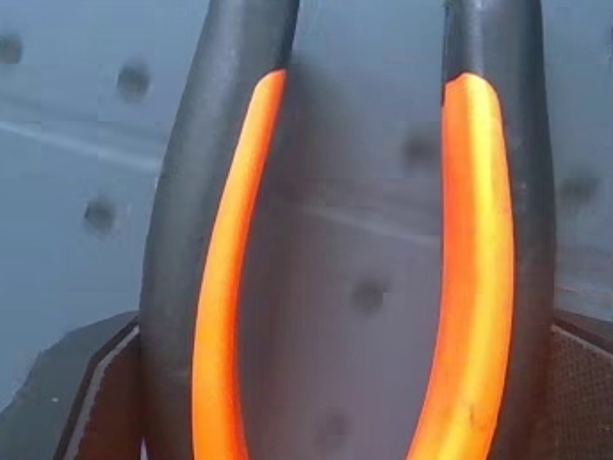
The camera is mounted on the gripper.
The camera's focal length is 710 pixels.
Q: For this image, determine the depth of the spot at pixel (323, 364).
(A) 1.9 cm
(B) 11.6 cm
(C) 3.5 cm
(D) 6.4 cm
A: (B) 11.6 cm
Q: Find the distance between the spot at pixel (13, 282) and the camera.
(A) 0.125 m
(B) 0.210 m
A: (A) 0.125 m
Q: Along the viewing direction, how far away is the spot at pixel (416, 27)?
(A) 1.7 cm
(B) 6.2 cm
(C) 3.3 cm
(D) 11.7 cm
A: (D) 11.7 cm
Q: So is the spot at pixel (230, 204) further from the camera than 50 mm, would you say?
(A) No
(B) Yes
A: (B) Yes
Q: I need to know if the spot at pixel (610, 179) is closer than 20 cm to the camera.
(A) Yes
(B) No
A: (A) Yes
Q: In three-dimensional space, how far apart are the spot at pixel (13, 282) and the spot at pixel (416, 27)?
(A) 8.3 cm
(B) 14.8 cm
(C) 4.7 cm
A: (A) 8.3 cm
